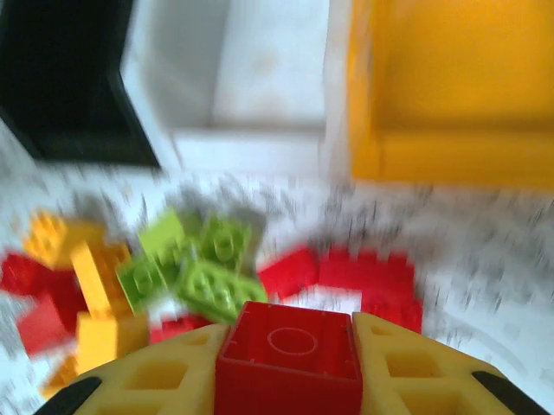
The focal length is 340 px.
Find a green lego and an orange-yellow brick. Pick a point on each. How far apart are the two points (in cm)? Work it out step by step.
Green lego: pixel (212, 290), depth ≈ 22.2 cm
Orange-yellow brick: pixel (95, 261), depth ≈ 22.7 cm
Offset in the image plane ≈ 8.2 cm
Depth offset = 22.7 − 22.2 = 0.5 cm
Distance = √(offset in the image plane² + depth offset²) = √(8.2² + 0.5²) = 8.2 cm
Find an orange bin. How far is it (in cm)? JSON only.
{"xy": [451, 77], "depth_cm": 20.1}
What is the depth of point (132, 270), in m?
0.23
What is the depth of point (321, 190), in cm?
22.0
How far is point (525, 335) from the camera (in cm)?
17.4
